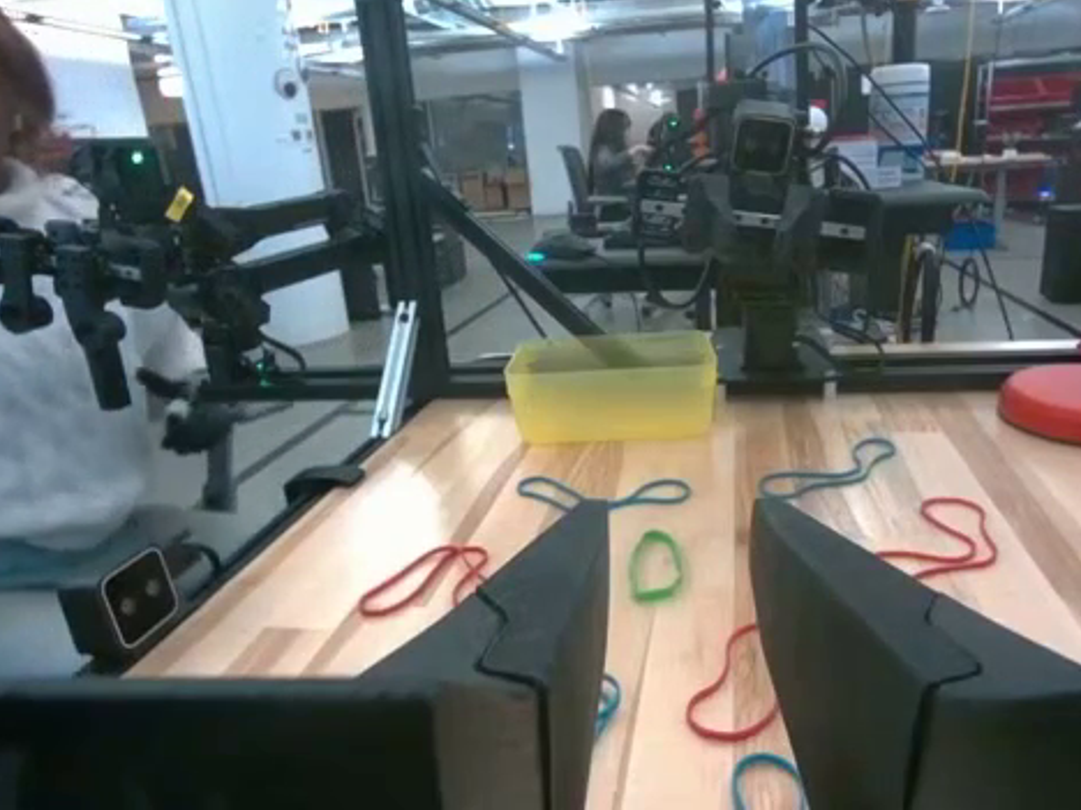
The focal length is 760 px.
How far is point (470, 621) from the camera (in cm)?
6.9
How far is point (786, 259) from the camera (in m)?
0.539
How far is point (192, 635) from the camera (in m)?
0.420
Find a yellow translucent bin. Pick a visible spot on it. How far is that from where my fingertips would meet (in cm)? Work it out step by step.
Where the fingertips would meet: pixel (685, 527), depth ≈ 10.9 cm
Yellow translucent bin: pixel (620, 386), depth ≈ 64.5 cm
Ahead = object depth - fingertip depth = 64.5 - 10.9 = 53.6 cm
Right of the fingertips ≈ -0.4 cm
Down from the fingertips ≈ -2.9 cm
Distance = sqrt(ahead^2 + right^2 + down^2) = sqrt(53.6^2 + (-0.4)^2 + (-2.9)^2) = 53.7 cm
